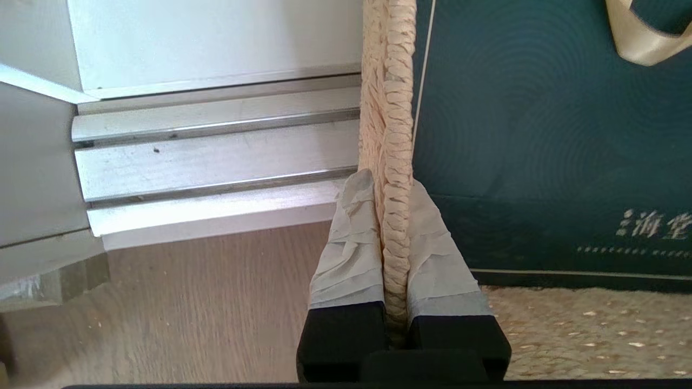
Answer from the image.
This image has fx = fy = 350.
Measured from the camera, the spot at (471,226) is 0.182 m away.
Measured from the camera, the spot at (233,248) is 0.345 m away.
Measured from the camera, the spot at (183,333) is 0.341 m away.
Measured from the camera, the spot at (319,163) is 0.233 m away.
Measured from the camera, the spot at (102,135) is 0.216 m away.
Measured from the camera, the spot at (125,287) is 0.323 m away.
